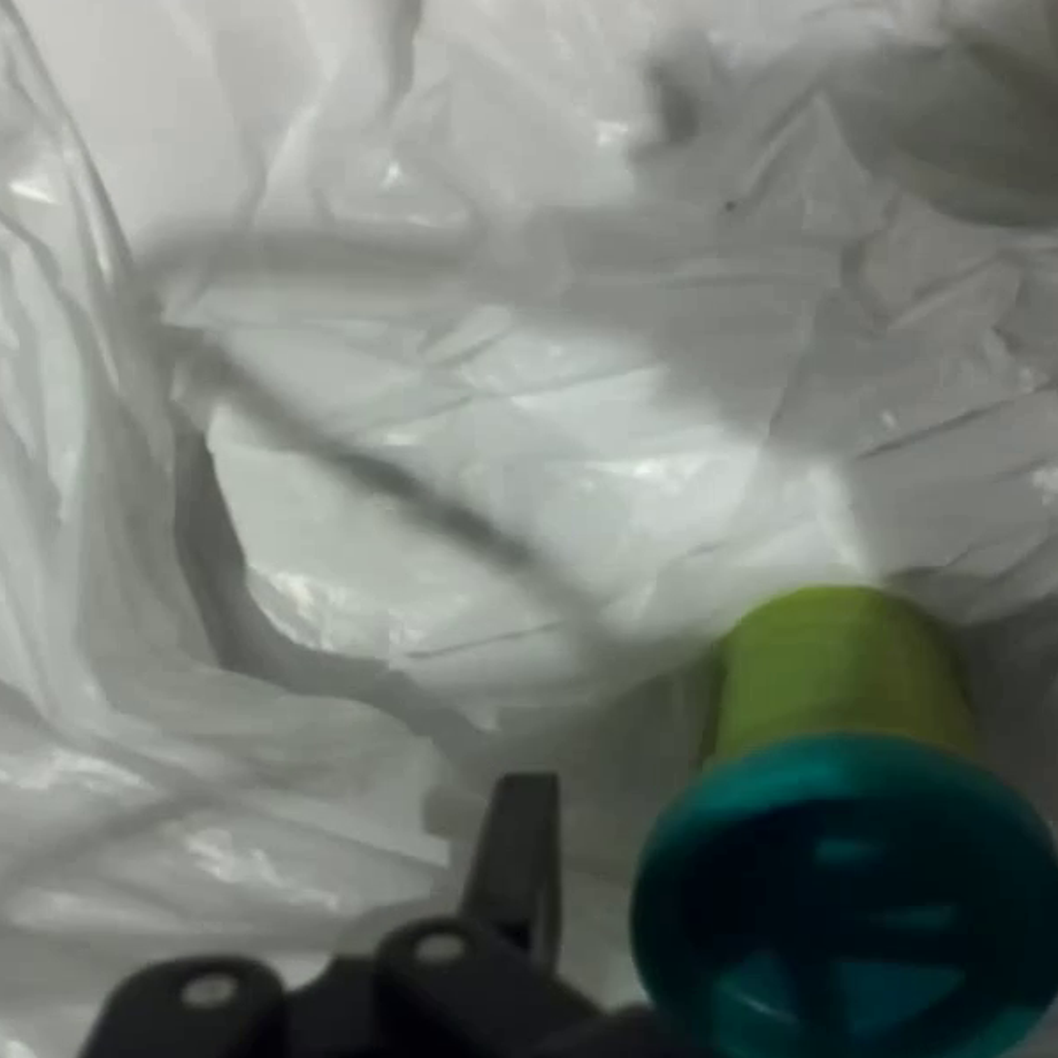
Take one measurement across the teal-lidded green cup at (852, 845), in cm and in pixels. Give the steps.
True size ≈ 4.6 cm
Endpoints: (636, 964), (989, 771)
Size in pixels = √((989 - 636)² + (964 - 771)²) = 402 px
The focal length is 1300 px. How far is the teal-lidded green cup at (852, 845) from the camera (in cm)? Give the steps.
Depth = focal length · true size / size in pixels = 1300 · 4.6 / 402 = 14.9 cm
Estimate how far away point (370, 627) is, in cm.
19.0
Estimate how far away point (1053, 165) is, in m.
0.15
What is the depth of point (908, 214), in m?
0.15
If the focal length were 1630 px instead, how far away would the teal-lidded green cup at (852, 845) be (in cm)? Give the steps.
Depth = focal length · true size / size in pixels = 1630 · 4.6 / 402 = 18.7 cm
